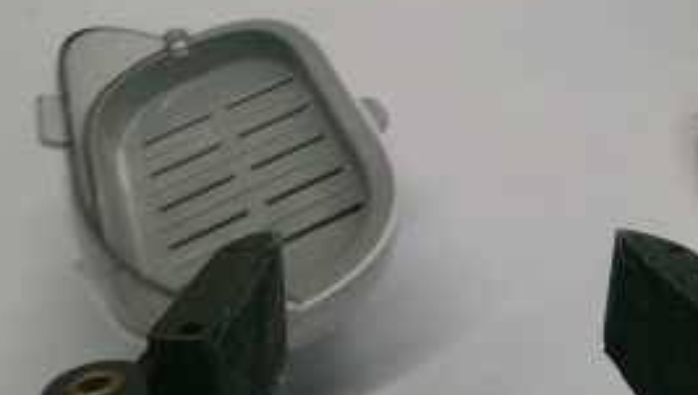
Operator: Can the camera see the grey slotted soap dish right now? Write 1 for yes and 0 for no.
Robot: 1
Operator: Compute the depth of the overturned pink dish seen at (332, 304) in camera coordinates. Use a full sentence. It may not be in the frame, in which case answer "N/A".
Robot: N/A
